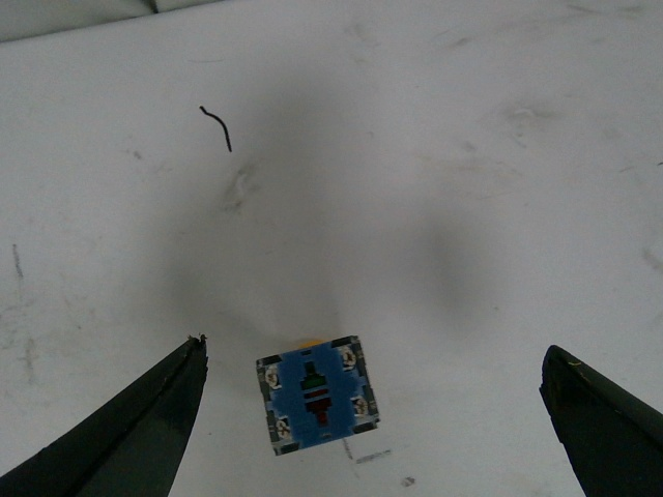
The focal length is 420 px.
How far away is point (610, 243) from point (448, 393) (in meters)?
0.123

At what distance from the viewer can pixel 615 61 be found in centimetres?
25.5

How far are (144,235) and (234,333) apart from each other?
7.3cm

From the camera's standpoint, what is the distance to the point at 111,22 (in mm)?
255

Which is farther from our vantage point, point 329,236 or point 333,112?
point 333,112

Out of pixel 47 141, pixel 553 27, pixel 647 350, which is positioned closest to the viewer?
pixel 647 350

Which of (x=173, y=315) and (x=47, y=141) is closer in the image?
(x=173, y=315)

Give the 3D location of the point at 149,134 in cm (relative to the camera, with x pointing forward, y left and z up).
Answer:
(23.6, 10.5, 6.9)

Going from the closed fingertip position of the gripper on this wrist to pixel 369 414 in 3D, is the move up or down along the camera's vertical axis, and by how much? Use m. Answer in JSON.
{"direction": "down", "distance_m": 0.028}

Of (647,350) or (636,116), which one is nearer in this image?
(647,350)

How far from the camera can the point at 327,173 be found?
0.759 ft

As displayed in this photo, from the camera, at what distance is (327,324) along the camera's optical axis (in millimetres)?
209

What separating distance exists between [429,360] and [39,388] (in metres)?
0.190

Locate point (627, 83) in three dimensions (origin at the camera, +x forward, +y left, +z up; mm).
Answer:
(251, -181, 105)

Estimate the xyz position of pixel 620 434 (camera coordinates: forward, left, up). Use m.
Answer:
(0.076, -0.053, -0.033)

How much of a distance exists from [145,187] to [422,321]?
16.6cm

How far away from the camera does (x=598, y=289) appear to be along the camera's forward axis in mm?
216

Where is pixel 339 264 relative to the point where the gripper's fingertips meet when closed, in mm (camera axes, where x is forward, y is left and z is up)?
(116, 5, 16)

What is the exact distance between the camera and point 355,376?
0.423 ft

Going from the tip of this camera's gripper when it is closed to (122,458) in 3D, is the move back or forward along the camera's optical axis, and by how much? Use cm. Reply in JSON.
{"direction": "back", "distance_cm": 3.4}

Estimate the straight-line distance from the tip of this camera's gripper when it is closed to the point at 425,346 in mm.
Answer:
115

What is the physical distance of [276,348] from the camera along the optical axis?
8.09 inches

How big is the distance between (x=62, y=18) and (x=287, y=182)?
0.166 metres

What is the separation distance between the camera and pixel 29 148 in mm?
233

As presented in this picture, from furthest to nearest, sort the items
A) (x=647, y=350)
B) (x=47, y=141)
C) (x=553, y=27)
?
(x=553, y=27) → (x=47, y=141) → (x=647, y=350)

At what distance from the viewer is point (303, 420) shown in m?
0.126

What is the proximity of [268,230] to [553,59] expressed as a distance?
20.6 cm
